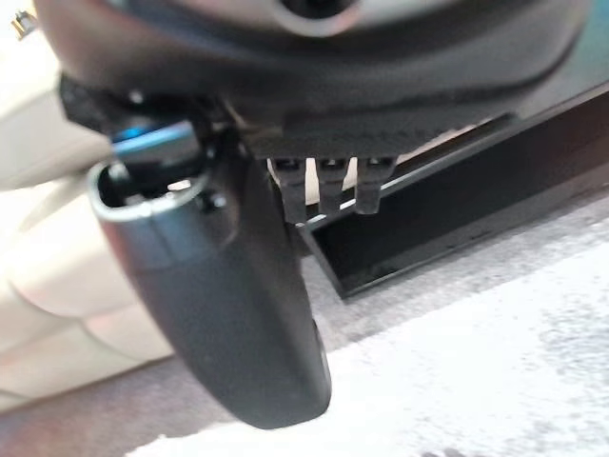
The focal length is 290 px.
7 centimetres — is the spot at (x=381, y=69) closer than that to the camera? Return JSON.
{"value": true}
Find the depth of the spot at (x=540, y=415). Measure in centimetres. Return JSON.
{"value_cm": 31.6}
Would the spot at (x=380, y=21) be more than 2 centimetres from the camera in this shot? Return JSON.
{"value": true}
